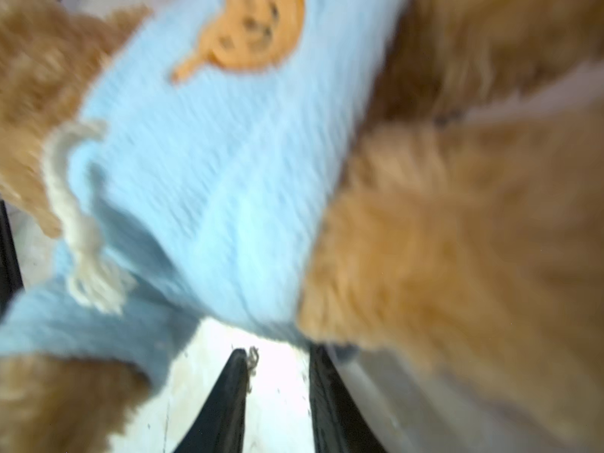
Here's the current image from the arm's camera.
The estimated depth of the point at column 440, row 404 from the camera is 0.10 metres.
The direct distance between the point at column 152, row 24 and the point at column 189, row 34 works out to 0.02 metres.
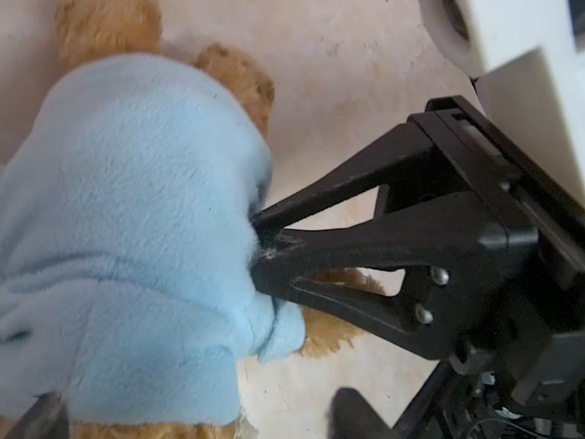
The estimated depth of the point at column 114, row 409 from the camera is 0.12 metres.
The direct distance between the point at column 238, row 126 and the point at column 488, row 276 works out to 0.10 metres.
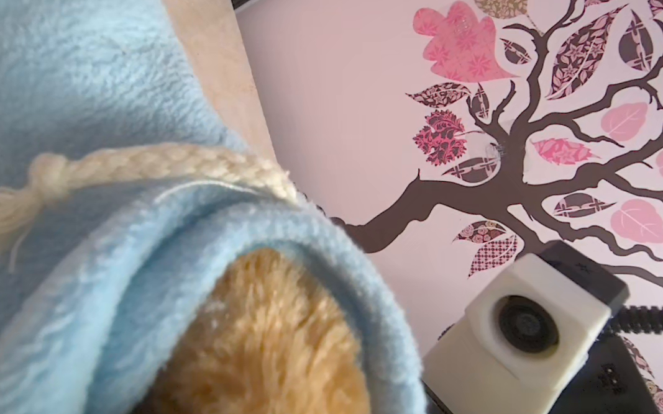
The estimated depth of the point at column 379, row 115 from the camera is 0.77 metres.
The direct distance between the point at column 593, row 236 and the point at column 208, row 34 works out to 0.65 metres.
